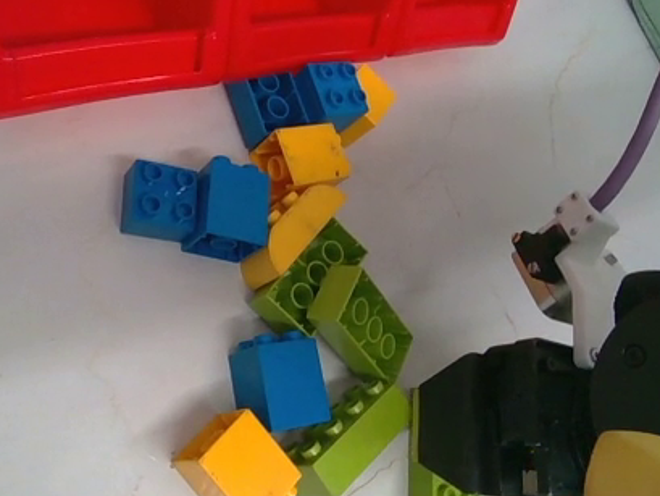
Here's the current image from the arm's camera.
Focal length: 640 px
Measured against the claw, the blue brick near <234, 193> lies left.
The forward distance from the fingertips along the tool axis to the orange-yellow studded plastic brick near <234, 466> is twelve centimetres.
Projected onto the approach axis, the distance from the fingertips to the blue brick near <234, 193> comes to twenty-one centimetres.
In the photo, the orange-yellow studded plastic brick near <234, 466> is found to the left of the gripper.
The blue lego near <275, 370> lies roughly nineteen centimetres from the fingertips.
